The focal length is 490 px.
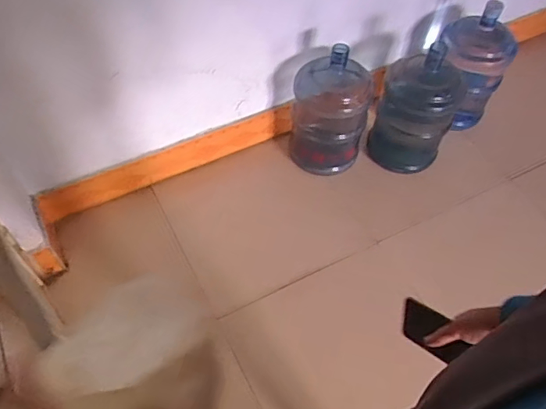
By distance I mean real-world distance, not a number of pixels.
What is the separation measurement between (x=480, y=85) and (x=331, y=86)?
0.70 metres

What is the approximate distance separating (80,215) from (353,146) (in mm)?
1071

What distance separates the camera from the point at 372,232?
240.5cm

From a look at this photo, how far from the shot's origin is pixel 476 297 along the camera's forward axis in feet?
5.53

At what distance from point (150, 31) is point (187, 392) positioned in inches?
53.57

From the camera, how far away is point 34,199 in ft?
5.37

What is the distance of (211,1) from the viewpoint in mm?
1510

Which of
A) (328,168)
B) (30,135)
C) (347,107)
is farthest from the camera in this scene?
(328,168)

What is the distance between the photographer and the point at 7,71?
1293 mm

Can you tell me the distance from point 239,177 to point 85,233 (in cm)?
68.9

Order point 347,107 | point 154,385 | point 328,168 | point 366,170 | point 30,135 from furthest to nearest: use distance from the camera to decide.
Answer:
point 366,170 → point 328,168 → point 347,107 → point 30,135 → point 154,385

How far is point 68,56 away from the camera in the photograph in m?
1.38

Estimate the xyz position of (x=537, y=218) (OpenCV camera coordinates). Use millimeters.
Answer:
(983, 50, 1868)

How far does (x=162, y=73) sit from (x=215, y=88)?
22.0 centimetres

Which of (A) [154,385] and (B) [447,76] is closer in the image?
(A) [154,385]

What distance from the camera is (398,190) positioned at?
7.812 feet

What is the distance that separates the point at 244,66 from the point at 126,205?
70.4 centimetres

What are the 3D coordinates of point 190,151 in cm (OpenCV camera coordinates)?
(-32.3, -20.9, 188.9)

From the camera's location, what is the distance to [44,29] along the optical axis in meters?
1.27

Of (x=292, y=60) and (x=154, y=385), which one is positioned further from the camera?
(x=292, y=60)

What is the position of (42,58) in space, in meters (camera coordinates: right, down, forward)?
(-0.644, -0.408, 1.334)

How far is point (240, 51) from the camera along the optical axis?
66.22 inches

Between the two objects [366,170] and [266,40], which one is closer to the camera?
[266,40]
